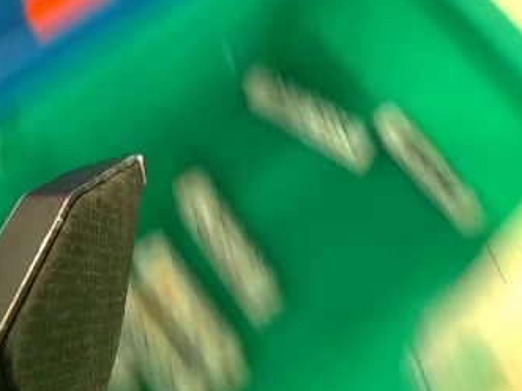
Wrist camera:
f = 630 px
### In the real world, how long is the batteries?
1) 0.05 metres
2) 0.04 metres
1

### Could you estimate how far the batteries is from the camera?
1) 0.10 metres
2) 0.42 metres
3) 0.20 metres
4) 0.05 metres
3

